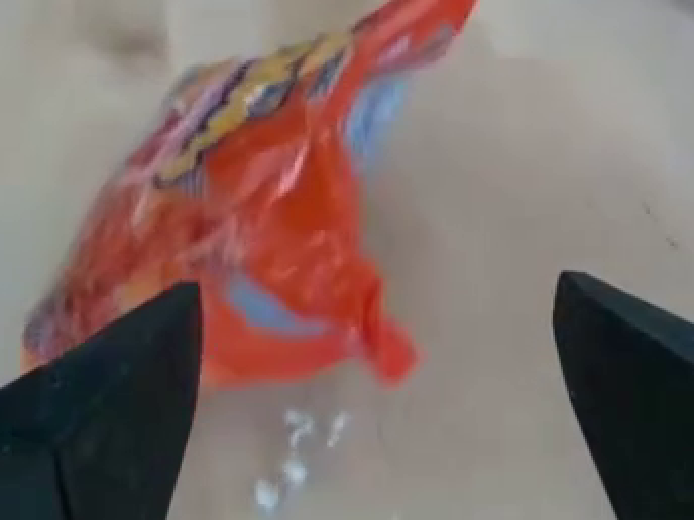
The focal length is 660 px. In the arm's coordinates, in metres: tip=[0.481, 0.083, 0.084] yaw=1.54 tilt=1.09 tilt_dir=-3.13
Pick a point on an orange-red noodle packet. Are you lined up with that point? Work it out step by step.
Orange-red noodle packet: pixel (291, 267)
Where the gripper would land if it went straight down: (376, 493)
Error right in the picture ≈ -0.016 m
Error up in the picture ≈ 0.025 m
Picture right, in the arm's axes = (cos(yaw), sin(yaw)) = (cos(1.54), sin(1.54)) = (0.031, 1.000)
Picture up, in the arm's axes = (-sin(yaw), cos(yaw)) = (-1.000, 0.031)
Move = error right × picture right + error up × picture up = -0.016 × (0.031, 1.000) + 0.025 × (-1.000, 0.031) = (-0.025, -0.015) m
Target = tip + move = (0.481, 0.083) + (-0.025, -0.015) = (0.456, 0.068) m
Length of the move = √((-0.025)² + (-0.015)²) = 0.029 m
Lined up (within 0.02 m)? 0.029 ≥ 0.02, so no
